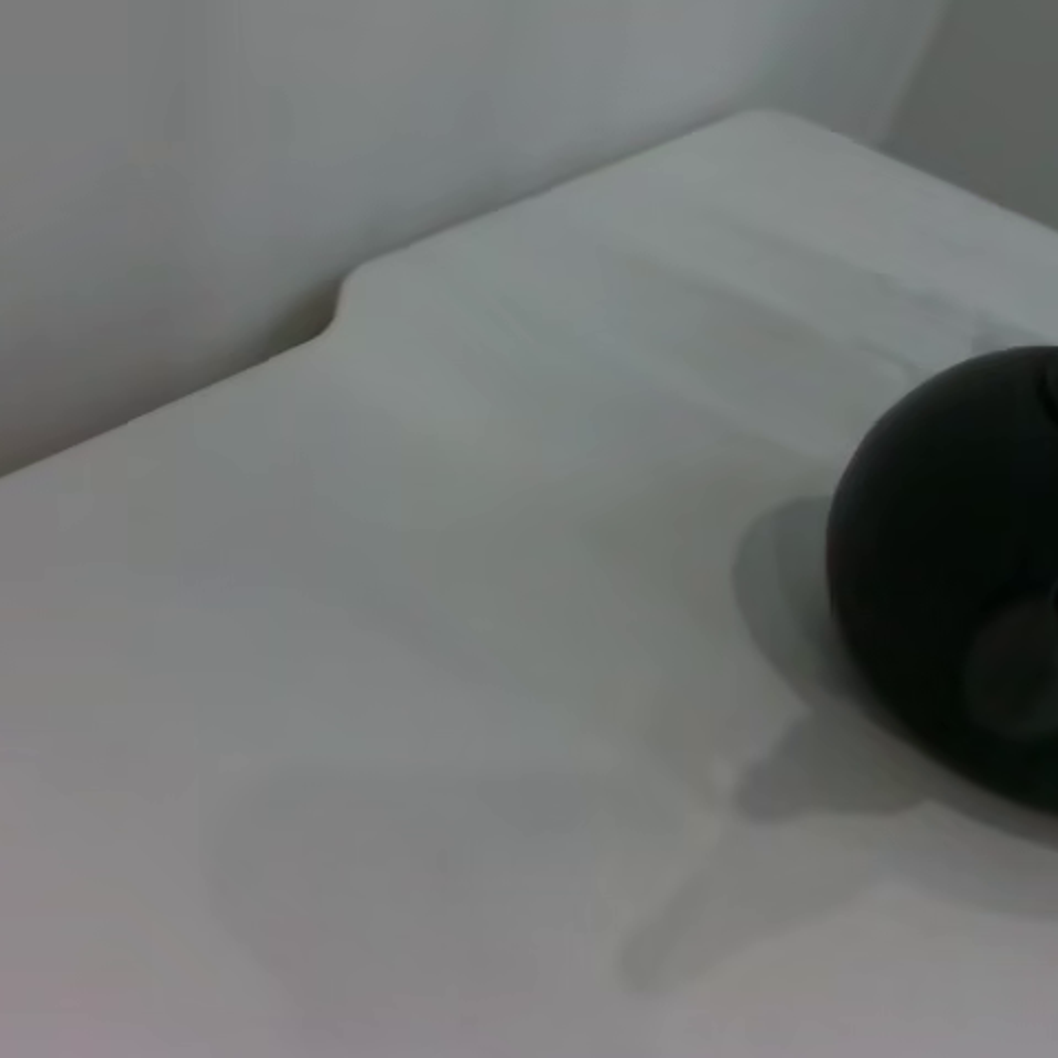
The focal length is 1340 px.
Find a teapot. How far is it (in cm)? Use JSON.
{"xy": [984, 574], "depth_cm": 30.7}
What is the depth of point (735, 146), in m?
0.676
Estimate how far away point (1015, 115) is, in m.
0.801
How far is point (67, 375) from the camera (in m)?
0.397
